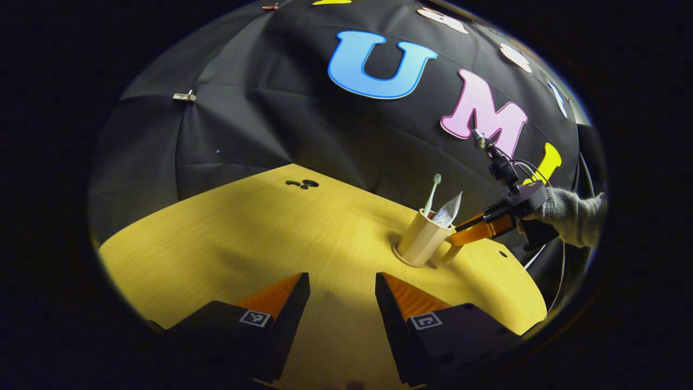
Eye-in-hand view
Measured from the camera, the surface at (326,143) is 578 mm away.
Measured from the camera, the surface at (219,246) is 187 mm away.
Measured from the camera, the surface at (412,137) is 492 mm away.
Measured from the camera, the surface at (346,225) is 376 mm away.
